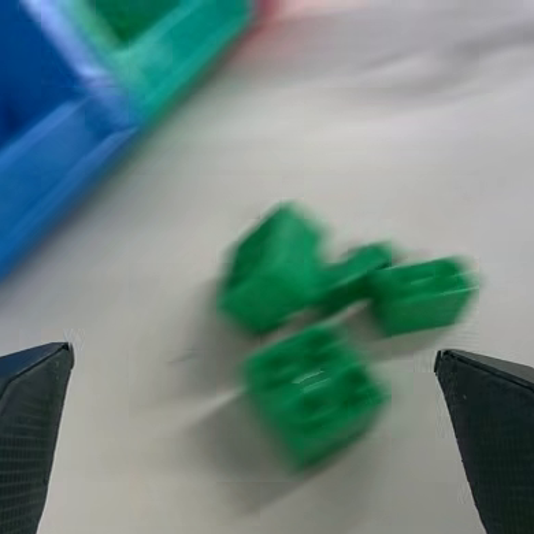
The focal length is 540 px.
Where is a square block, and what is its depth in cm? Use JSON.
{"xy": [275, 270], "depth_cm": 16.6}
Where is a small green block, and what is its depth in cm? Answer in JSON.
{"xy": [312, 386], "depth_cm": 14.9}
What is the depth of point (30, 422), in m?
0.080
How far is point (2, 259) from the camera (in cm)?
17.5
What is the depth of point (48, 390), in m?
0.090
